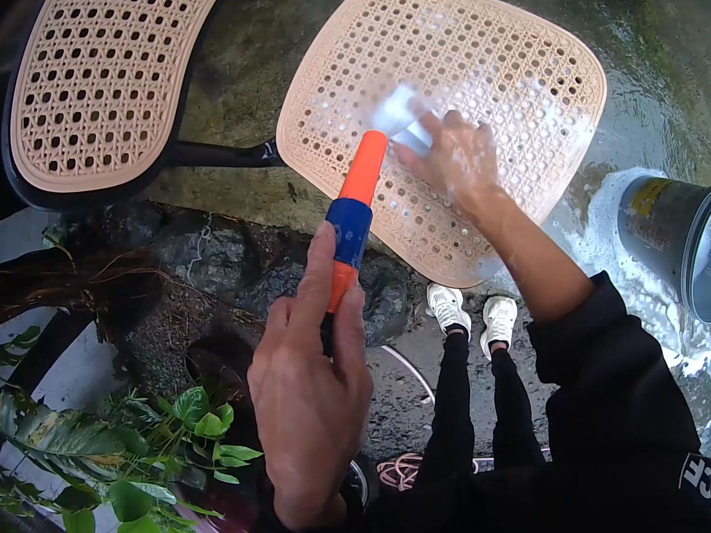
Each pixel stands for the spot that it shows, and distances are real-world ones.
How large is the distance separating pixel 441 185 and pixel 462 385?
23.96 inches

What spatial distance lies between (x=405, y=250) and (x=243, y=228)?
783 mm

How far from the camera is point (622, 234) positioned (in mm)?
590

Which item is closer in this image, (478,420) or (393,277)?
(393,277)

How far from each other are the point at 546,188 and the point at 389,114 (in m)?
0.204

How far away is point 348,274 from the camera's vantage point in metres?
0.176

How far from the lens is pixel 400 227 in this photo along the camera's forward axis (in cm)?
35.9

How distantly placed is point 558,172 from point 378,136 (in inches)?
9.28

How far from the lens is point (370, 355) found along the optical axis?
111.9 cm

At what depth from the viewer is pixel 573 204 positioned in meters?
0.640

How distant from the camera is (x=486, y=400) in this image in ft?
3.427

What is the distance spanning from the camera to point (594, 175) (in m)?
0.592

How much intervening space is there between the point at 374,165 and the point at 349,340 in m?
0.126

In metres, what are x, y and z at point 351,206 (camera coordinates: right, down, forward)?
(-0.003, -0.039, 0.190)

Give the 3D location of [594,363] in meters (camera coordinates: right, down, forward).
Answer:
(0.173, 0.068, 0.155)

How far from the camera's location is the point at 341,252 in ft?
0.582

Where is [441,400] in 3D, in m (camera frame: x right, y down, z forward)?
(0.216, 0.340, 0.678)

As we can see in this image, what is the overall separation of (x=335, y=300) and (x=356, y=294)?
1.2 cm

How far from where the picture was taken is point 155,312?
55.34 inches
